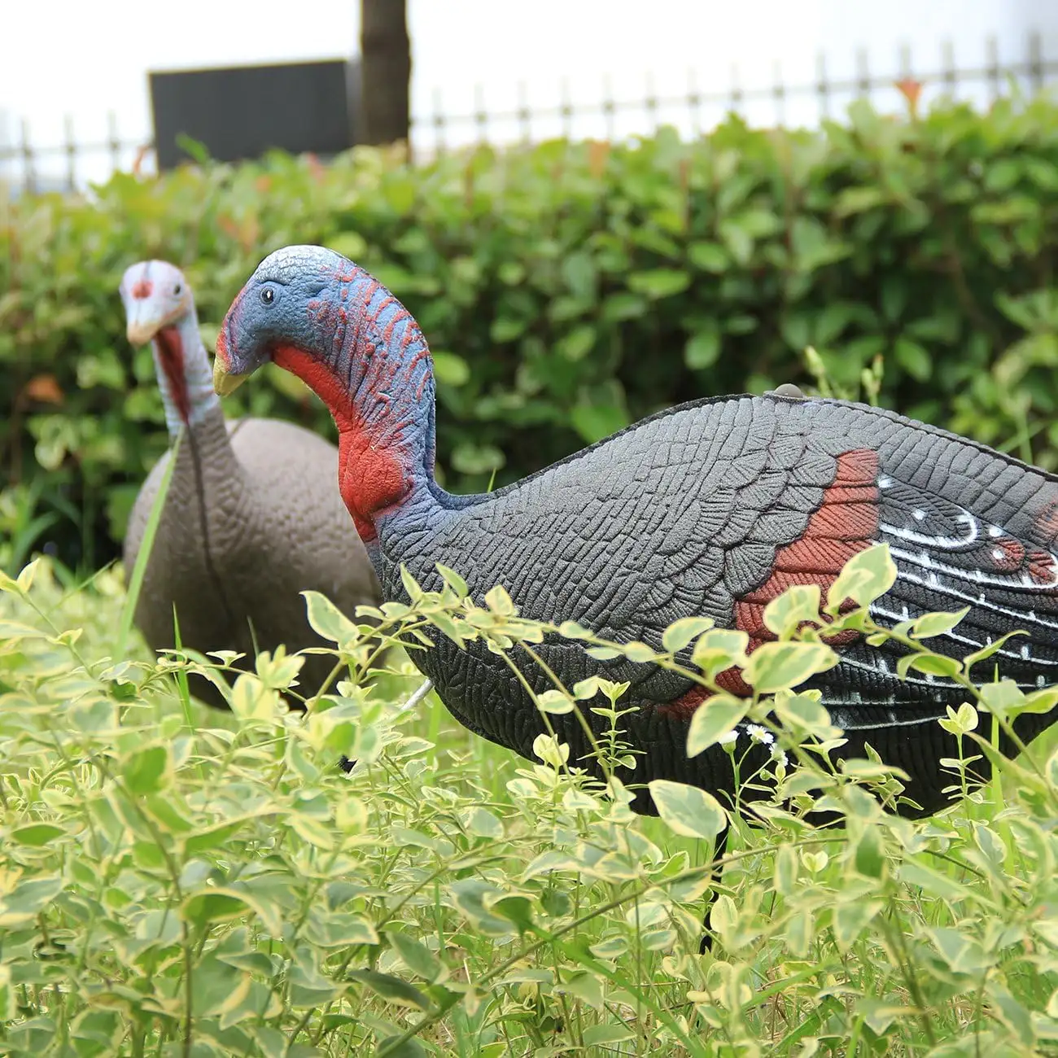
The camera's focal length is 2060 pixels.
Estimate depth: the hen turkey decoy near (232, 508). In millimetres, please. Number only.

2017

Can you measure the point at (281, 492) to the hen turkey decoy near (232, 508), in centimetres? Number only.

9.0

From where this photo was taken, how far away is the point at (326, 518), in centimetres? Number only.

210.7

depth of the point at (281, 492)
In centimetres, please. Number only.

209.6

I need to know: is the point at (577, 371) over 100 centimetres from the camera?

Yes

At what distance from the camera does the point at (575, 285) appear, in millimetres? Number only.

2923

